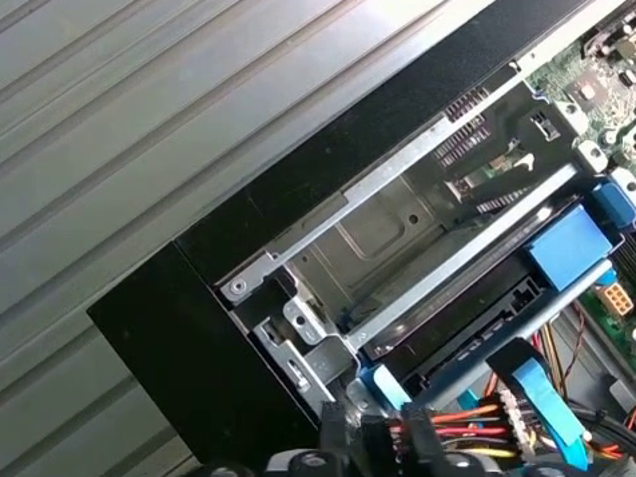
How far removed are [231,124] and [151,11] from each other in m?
0.094

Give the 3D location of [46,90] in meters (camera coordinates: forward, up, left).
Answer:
(0.347, 0.097, 0.177)

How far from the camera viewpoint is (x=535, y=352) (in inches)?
6.06

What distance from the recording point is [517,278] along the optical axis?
0.624ft

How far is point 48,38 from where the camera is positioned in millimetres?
348

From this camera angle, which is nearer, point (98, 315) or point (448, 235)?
point (98, 315)

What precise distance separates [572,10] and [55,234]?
315 mm

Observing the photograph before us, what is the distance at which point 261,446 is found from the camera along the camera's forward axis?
0.166 metres

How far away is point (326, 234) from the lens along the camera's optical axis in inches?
13.45

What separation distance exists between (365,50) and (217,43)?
0.099 meters

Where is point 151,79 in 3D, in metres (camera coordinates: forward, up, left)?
(0.349, 0.105, 0.109)

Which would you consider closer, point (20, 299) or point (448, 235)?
point (448, 235)

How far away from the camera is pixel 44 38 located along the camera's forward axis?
1.141 ft

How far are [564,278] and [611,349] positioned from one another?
0.619 ft

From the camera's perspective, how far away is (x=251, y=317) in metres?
0.173

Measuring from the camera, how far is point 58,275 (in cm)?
34.2

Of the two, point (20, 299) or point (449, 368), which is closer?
point (449, 368)

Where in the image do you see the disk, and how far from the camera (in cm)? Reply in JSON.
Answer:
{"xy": [481, 315], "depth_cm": 19.0}
